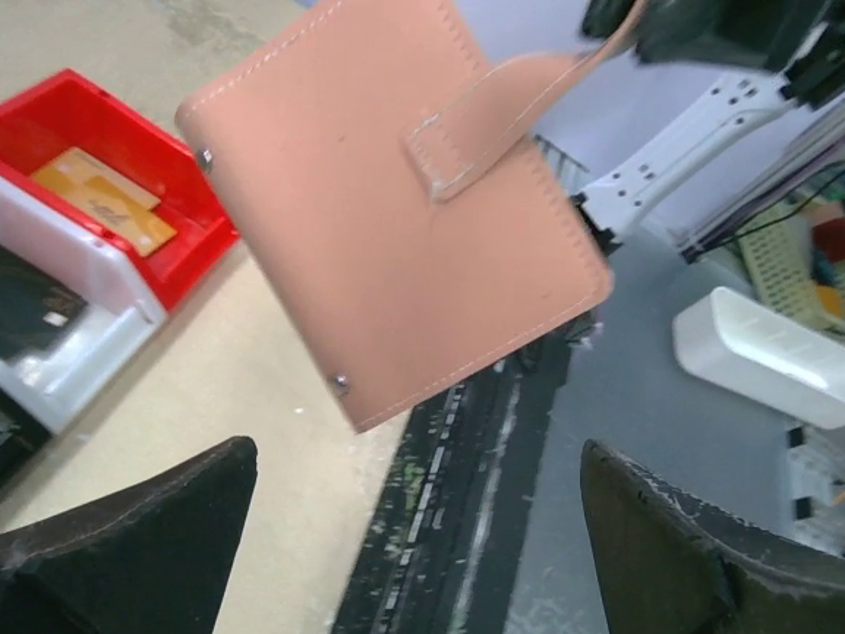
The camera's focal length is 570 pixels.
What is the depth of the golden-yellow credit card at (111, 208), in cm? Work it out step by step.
Real size ≈ 8.9 cm
Endpoints: (80, 185), (162, 245)
Apparent size = √((162 − 80)² + (245 − 185)²) = 102 px
Distance = focal length × real size ÷ apparent size = 570 × 8.9 ÷ 102 = 49.7 cm
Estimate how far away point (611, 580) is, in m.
0.121
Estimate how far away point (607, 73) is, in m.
0.777
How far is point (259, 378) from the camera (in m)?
0.508
